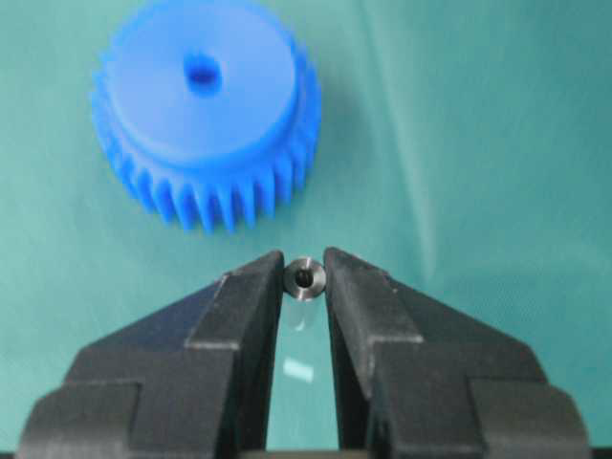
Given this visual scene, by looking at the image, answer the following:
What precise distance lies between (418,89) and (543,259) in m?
0.092

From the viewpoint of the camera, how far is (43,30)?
0.278m

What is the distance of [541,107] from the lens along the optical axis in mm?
281

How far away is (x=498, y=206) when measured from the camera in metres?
0.261

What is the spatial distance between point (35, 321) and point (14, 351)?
0.042ft

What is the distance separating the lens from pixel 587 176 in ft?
0.875

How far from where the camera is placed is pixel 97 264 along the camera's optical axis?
0.244m

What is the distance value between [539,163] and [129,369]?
0.231 metres

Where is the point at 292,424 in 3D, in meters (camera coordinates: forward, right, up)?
(0.230, -0.004, -0.068)

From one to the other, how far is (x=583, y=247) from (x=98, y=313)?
196mm

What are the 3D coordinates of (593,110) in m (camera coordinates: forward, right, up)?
(0.282, 0.132, 0.058)

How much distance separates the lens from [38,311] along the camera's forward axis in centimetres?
23.6

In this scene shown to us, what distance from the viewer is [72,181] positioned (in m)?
0.253

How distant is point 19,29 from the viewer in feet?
0.911

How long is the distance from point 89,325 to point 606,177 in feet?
0.726

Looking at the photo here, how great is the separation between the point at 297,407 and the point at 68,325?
9.2 centimetres

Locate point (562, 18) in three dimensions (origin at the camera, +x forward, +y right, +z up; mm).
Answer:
(296, 124, 105)

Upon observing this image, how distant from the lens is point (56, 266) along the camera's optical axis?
24.2 centimetres
